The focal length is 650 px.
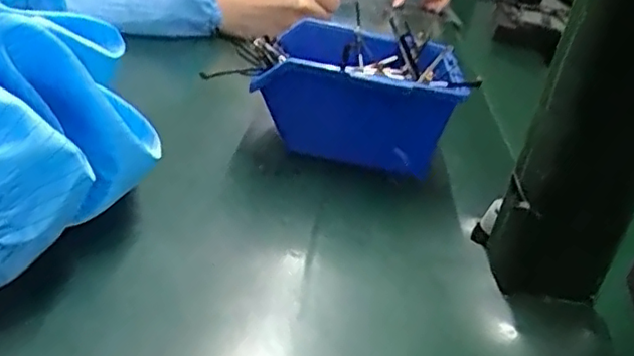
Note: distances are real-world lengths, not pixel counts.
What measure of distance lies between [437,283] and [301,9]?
0.366 meters

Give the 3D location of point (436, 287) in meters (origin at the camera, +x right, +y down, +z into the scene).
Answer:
(0.057, 0.052, 0.310)

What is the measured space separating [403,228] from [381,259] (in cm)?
3.0

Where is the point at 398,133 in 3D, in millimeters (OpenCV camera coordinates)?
(49, -27, 394)

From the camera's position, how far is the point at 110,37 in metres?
0.310

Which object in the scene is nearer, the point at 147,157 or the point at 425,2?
the point at 147,157

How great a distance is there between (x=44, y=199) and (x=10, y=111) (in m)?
0.031

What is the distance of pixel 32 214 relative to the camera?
8.64 inches

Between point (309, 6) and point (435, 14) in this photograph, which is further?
point (435, 14)

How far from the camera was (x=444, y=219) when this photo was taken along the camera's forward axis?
0.359 meters

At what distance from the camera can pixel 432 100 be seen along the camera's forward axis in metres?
0.365

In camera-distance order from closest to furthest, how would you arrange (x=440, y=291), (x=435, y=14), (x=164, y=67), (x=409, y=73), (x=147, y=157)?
1. (x=147, y=157)
2. (x=440, y=291)
3. (x=409, y=73)
4. (x=164, y=67)
5. (x=435, y=14)

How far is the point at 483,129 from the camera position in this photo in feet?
1.889

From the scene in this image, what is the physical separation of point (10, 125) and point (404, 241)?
0.203 m

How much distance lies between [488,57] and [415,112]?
65.9cm

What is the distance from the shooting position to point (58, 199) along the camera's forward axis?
226 millimetres

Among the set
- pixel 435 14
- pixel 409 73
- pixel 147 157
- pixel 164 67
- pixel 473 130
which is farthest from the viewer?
pixel 435 14

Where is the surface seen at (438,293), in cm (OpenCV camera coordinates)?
(5.8, 5.5, 30.8)

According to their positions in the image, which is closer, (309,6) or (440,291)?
(440,291)

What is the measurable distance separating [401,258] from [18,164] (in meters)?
0.191

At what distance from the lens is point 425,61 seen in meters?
0.459

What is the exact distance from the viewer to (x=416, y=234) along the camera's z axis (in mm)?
346

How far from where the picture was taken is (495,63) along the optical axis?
3.150ft
